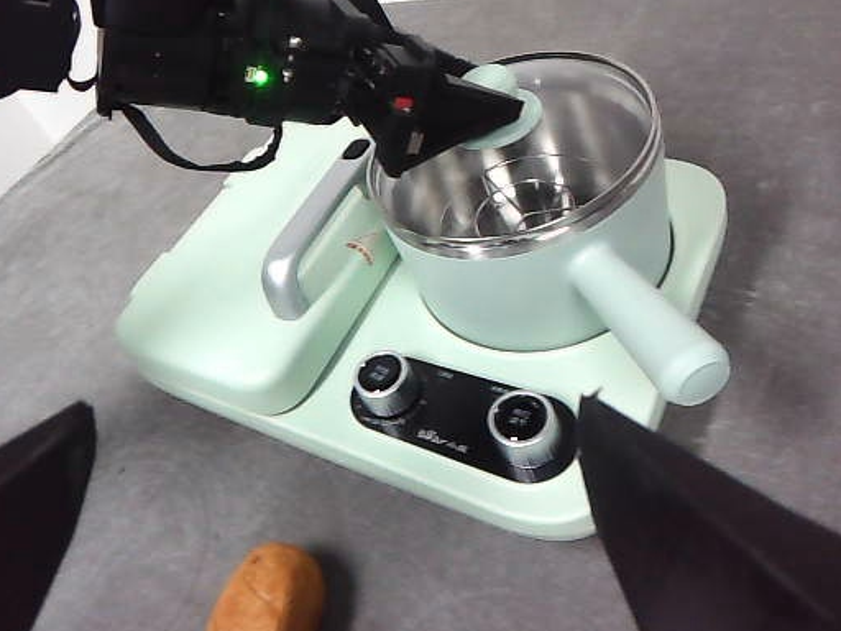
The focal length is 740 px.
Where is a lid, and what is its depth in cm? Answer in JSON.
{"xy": [480, 199], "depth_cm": 41.9}
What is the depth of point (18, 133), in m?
1.591
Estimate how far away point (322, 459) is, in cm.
48.7
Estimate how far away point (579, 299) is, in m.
0.382
